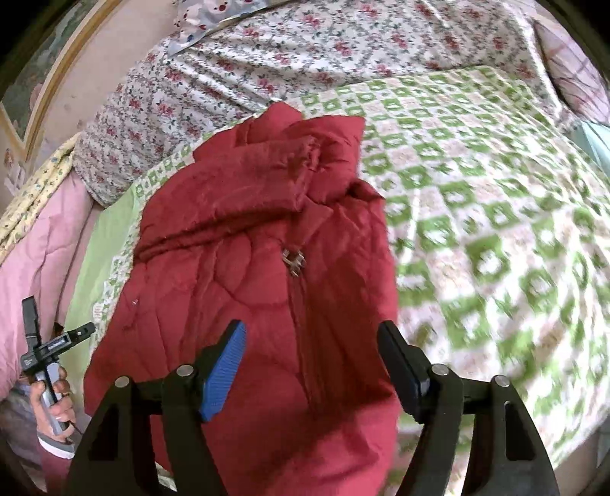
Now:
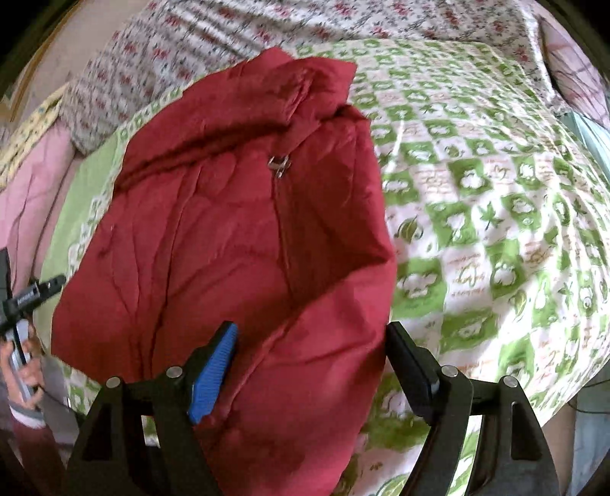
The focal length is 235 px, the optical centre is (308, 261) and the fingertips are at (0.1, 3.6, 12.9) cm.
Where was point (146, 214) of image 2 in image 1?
[167, 294]
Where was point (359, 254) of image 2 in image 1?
[370, 386]
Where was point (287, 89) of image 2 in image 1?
[295, 165]
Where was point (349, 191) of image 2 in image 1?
[363, 306]
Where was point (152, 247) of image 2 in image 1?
[177, 332]
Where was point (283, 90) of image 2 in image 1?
[291, 167]
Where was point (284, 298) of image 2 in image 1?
[303, 415]
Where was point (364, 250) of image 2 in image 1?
[375, 383]
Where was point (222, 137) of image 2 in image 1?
[234, 220]
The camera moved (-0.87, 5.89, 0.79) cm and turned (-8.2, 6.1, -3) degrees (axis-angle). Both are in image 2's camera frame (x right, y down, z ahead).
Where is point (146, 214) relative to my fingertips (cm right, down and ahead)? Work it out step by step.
Match in image 1: (167, 294)
Lens distortion: too large to triangulate
Depth ≈ 24.7 cm
Right of the camera ≈ -21.0 cm
Down from the camera ≈ -6.0 cm
From the fingertips = (right, down, depth) - fingertips = (-21.0, -6.0, 24.7) - (0.1, 3.6, 12.9) = (-21.1, -9.6, 11.8) cm
Would the fingertips close on that exact spot? no
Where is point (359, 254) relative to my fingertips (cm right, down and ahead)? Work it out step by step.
Match in image 1: (370, 386)
Lens distortion: too large to triangulate
Depth ≈ 13.7 cm
Right of the camera = (x - centre x) · depth / focal length = (359 - 308) · 13.7 / 235 = 3.0 cm
Down from the camera = (y - centre y) · depth / focal length = (254 - 261) · 13.7 / 235 = -0.4 cm
From the fingertips = (right, down, depth) - fingertips = (3.0, -0.4, 13.7) - (0.1, 3.6, 12.9) = (2.9, -4.0, 0.8) cm
Would the fingertips close on that exact spot? no
